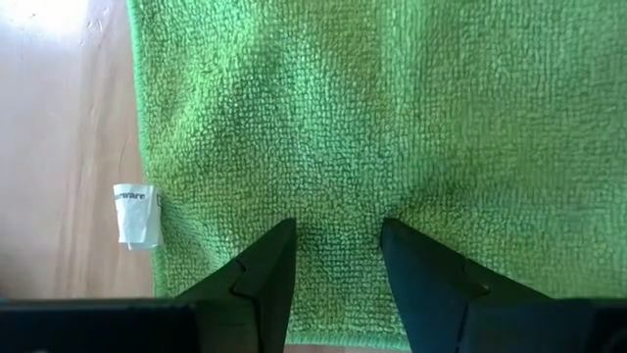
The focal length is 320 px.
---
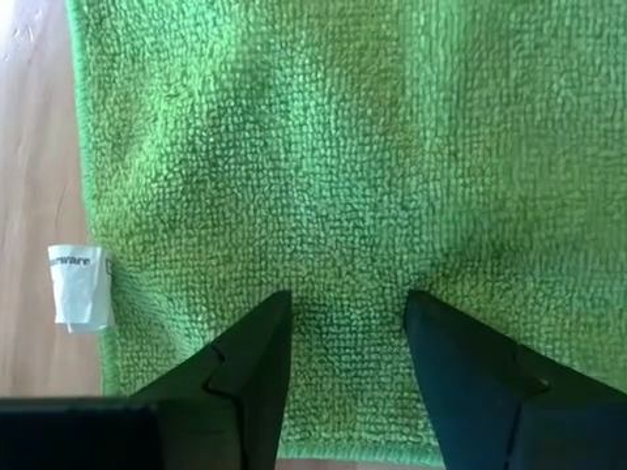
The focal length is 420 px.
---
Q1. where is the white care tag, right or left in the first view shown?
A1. left

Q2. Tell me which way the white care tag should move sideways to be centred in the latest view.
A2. right

